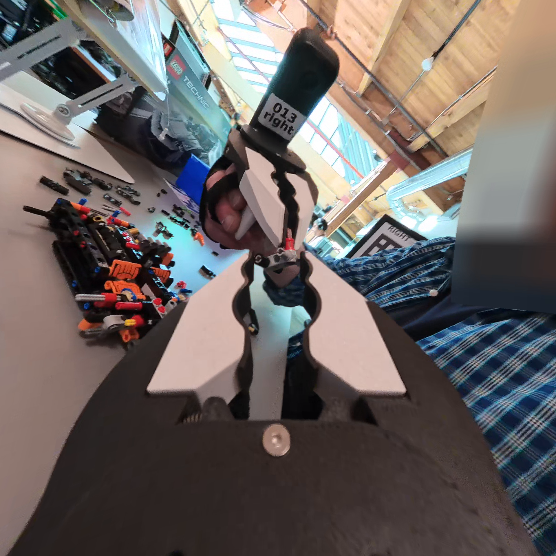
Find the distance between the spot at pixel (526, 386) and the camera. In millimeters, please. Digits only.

209

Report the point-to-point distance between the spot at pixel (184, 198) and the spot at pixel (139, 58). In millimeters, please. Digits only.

351

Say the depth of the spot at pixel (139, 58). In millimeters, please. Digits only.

331

